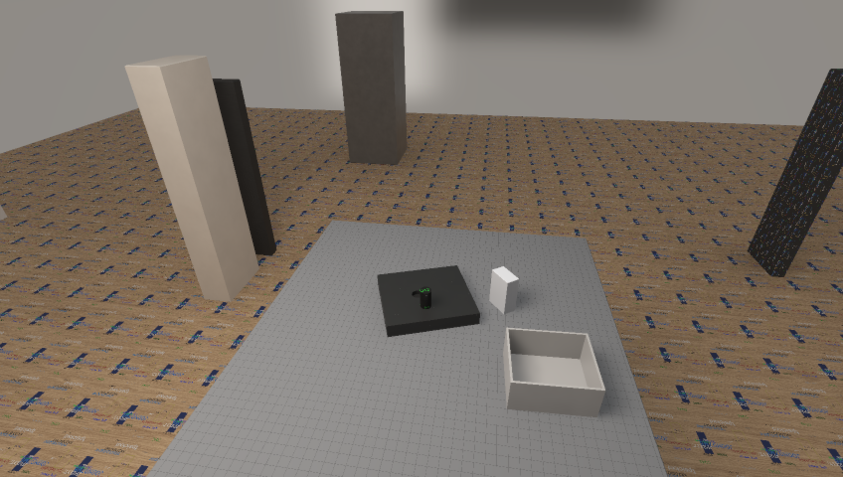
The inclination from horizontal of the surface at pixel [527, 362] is 0 deg.
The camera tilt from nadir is 59 deg.
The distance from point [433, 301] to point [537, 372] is 254 mm.
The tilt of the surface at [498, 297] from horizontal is 90 deg.
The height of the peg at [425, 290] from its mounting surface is 41 mm.
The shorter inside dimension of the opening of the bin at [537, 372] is 120 mm.
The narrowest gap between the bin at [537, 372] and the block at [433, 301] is 90 mm.
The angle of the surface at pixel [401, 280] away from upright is 90 deg.
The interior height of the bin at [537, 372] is 62 mm.
